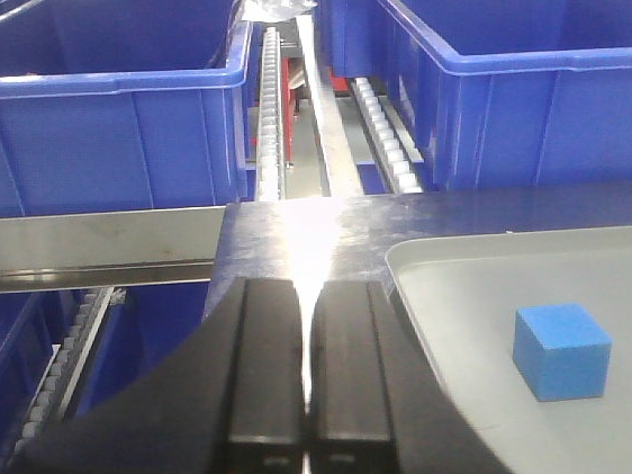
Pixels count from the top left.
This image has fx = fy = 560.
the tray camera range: 0.410 m.
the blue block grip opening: 0.045 m.
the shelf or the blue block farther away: The shelf.
